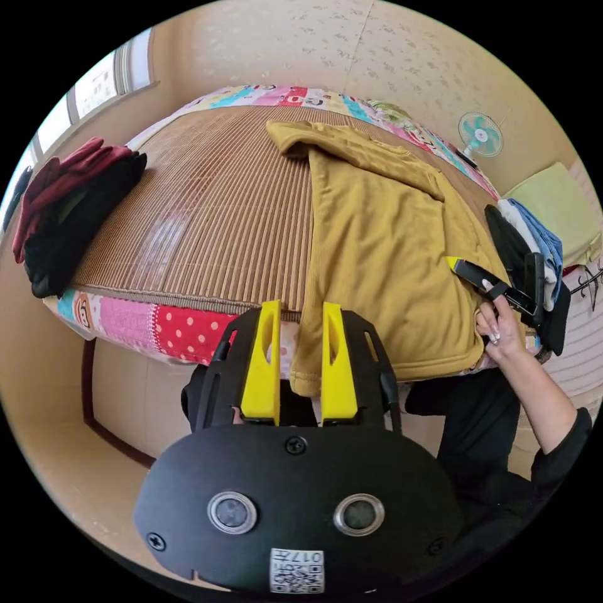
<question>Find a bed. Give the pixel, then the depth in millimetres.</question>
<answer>[188, 206], 208 millimetres</answer>
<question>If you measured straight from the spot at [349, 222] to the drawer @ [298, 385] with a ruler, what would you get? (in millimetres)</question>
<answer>I can't find the drawer in this picture.</answer>
